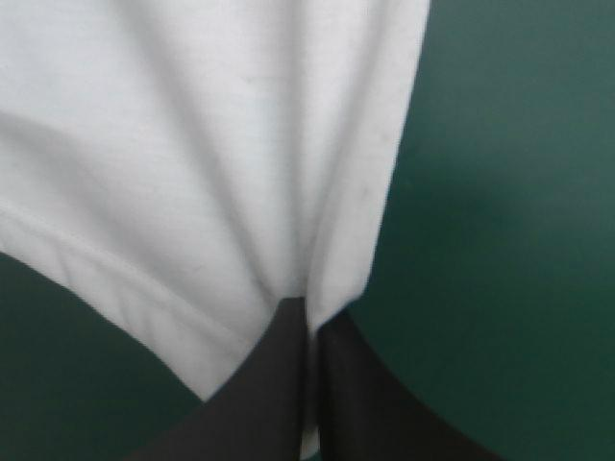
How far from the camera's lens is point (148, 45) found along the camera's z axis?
0.450 ft

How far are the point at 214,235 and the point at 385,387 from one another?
0.09 m

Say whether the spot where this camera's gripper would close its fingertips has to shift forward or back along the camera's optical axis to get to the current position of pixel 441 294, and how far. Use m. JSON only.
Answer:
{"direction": "forward", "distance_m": 0.034}

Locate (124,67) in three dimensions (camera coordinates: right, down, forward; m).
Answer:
(-0.054, -0.042, 0.142)

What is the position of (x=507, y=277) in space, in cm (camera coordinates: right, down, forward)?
(6.4, 2.2, 15.1)

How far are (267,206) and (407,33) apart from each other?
0.199 ft

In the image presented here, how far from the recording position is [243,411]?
7.1 centimetres

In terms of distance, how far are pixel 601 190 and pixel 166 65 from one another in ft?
0.43

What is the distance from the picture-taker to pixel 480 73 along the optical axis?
13.3 centimetres

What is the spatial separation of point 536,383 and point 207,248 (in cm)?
12.0

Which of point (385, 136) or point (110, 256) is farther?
point (110, 256)

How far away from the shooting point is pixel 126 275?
0.542 feet

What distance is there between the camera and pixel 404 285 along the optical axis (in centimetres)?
15.7

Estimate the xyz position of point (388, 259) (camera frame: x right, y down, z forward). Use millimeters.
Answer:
(27, 17, 154)

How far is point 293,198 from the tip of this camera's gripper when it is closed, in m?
0.04

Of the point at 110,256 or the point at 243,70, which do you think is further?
the point at 110,256

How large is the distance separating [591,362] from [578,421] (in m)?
0.02

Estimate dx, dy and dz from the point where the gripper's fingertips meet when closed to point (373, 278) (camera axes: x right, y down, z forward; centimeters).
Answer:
(2.1, -0.9, 3.5)

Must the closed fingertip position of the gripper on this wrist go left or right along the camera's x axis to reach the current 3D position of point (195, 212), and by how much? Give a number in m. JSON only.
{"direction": "left", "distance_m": 0.036}

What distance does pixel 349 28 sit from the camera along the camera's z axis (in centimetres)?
12.4

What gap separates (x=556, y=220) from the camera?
144 millimetres

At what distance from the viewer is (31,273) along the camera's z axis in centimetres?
17.2

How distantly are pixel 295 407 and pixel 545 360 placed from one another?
11.7cm

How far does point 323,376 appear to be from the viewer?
0.10 meters

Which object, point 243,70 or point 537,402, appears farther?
point 537,402
